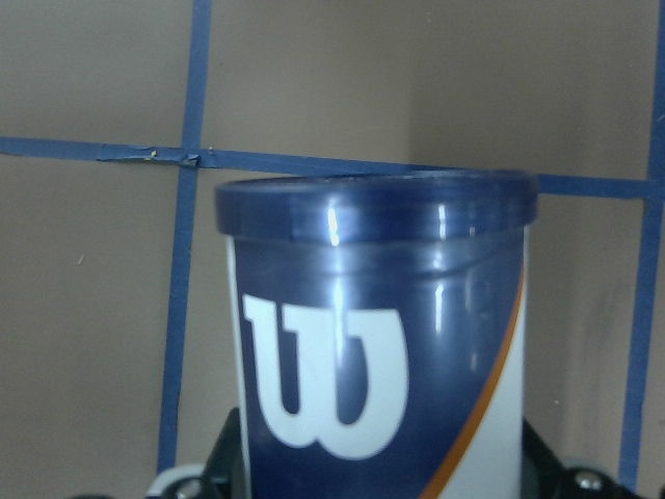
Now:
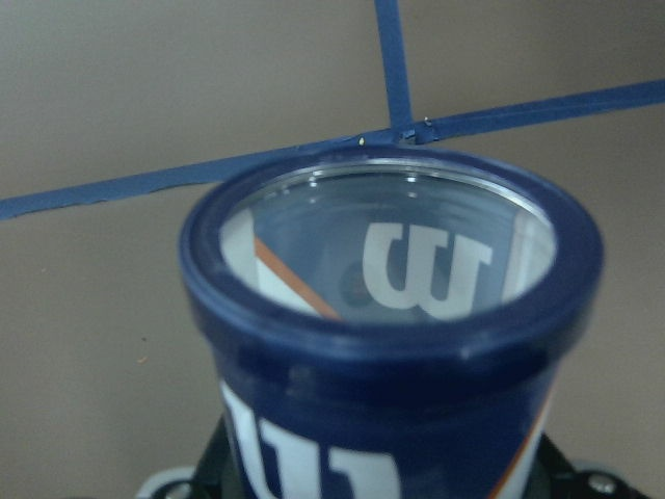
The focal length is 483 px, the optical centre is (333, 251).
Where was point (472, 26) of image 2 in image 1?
[264, 83]
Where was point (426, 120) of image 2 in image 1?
[210, 149]
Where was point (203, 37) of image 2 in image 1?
[46, 35]
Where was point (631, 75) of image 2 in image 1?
[379, 154]
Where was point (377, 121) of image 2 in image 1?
[171, 140]
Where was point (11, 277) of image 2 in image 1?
out of view
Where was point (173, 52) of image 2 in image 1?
[18, 40]
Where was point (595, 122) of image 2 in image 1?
hidden
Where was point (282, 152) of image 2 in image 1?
[87, 146]
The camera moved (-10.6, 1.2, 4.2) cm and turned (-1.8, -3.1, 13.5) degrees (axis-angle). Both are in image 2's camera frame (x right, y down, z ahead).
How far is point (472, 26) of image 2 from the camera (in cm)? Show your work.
Match in image 1: (264, 83)
Lens distortion: small
Without the rotation = (264, 83) rotated by (1.8, 3.1, -13.5) degrees = (251, 85)
Disparity in x = 251 − 472 = -221 px
Pixels from centre = 251 − 333 = -82 px
Depth = (focal length × move right − pixels from centre × move ahead) ÷ disparity = (483 × (-10.6) − (-82) × 4.2) ÷ (-221) = (-5119.8 − (-344.4)) ÷ (-221) = -4775.4 ÷ (-221) = 21.6 cm
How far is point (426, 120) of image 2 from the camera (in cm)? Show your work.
Match in image 1: (210, 149)
Lens distortion: small
Without the rotation = (210, 149) rotated by (1.8, 3.1, -13.5) degrees = (215, 163)
Disparity in x = 215 − 426 = -211 px
Pixels from centre = 215 − 333 = -118 px
Depth = (focal length × move right − pixels from centre × move ahead) ÷ disparity = (483 × (-10.6) − (-118) × 4.2) ÷ (-211) = (-5119.8 − (-495.6)) ÷ (-211) = -4624.2 ÷ (-211) = 21.9 cm
